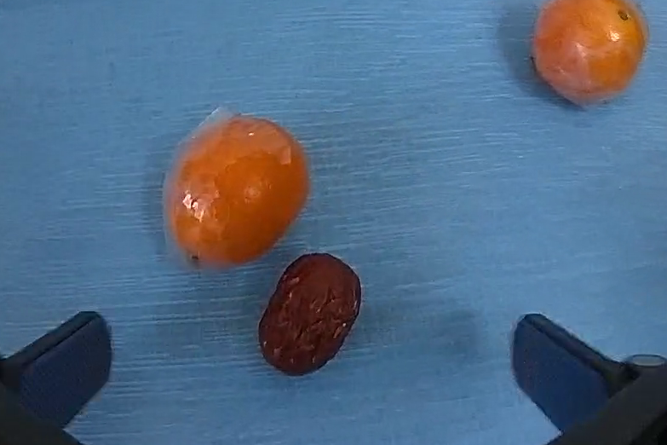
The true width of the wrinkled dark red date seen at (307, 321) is 2.1 centimeters.
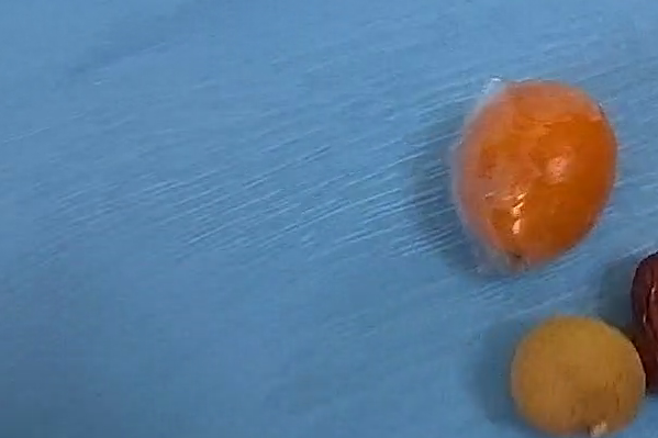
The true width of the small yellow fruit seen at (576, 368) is 2.7 centimeters.
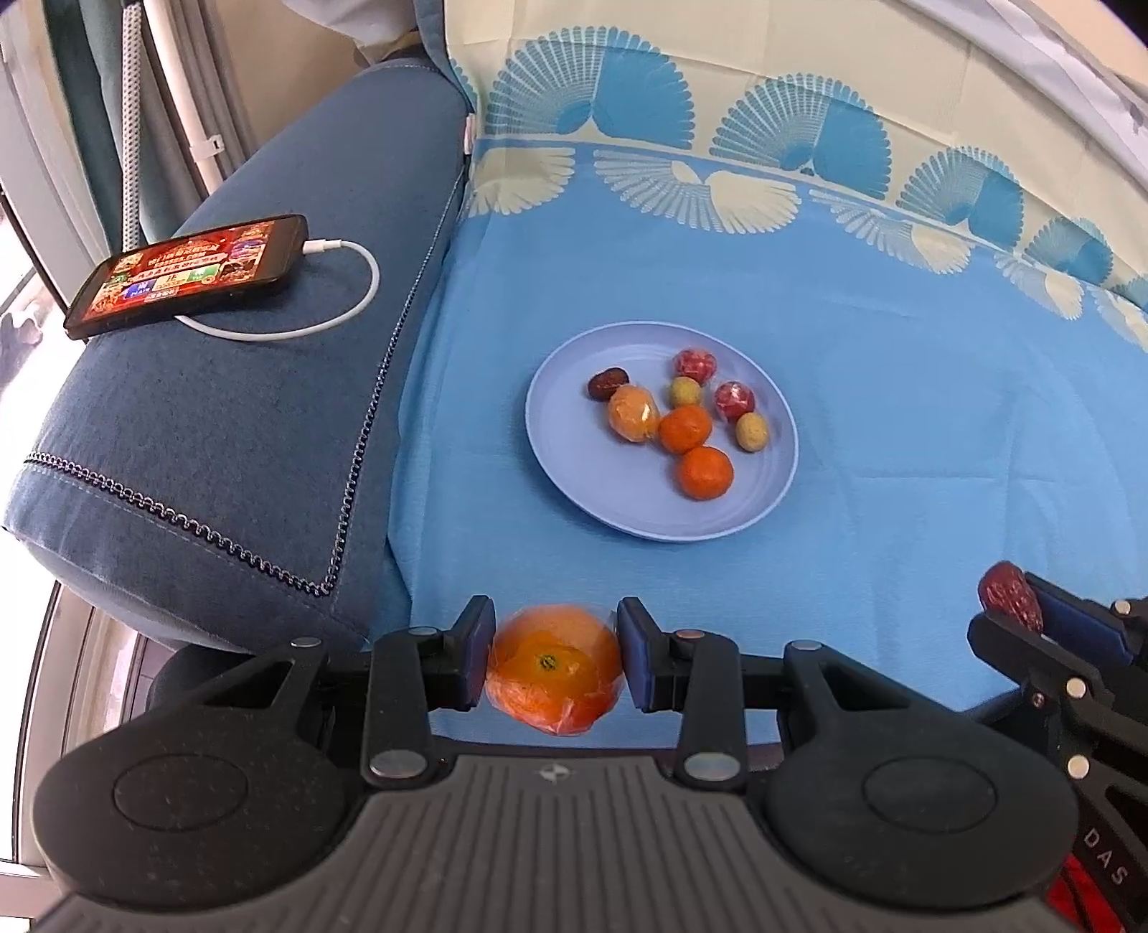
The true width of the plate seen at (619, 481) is 19.9 centimeters.
